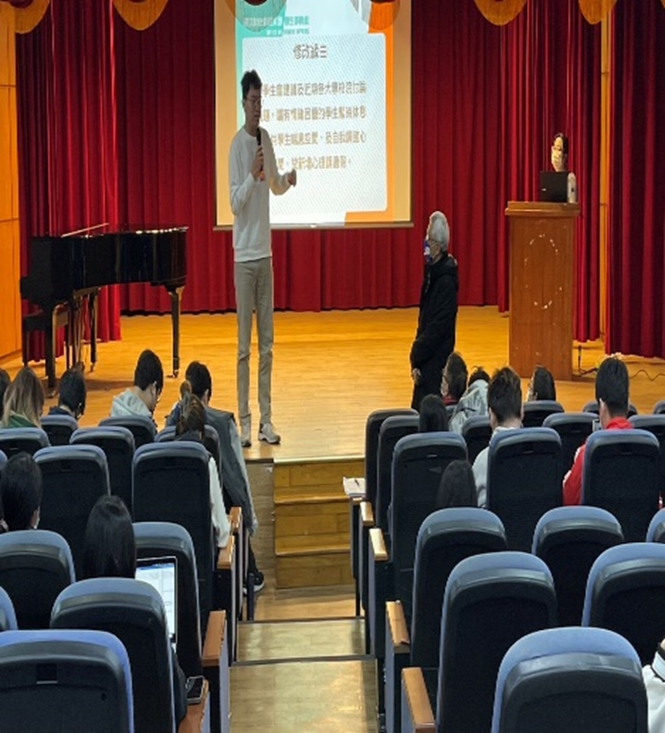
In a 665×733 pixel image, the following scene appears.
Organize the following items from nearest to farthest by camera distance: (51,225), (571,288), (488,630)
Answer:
1. (488,630)
2. (571,288)
3. (51,225)

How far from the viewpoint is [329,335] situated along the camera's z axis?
1232cm

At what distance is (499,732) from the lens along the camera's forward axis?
7.48 ft

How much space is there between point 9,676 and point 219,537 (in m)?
3.04

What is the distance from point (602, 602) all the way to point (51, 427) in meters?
3.52

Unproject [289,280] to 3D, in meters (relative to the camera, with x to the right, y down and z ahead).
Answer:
(-0.42, -0.84, 14.05)

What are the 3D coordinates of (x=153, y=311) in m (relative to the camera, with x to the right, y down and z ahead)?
(-1.71, -0.53, 13.75)

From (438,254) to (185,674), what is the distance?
4.03 meters

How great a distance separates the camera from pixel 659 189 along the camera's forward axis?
10742 mm

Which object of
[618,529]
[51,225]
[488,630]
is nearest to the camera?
[488,630]

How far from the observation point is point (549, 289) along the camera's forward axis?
32.0 feet

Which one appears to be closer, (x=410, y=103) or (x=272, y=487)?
(x=272, y=487)

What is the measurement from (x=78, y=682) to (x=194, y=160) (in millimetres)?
11549

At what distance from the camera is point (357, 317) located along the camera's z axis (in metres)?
13.6

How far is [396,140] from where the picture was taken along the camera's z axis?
12.5 metres

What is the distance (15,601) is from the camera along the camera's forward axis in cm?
318

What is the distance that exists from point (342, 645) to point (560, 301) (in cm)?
433

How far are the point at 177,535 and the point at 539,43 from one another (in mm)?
9576

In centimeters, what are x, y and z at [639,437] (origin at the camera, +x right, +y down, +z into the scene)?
(98, 23, 462)

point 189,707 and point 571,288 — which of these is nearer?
point 189,707

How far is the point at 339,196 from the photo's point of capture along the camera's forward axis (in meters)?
12.4

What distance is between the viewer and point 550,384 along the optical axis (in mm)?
6602

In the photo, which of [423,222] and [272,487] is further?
[423,222]
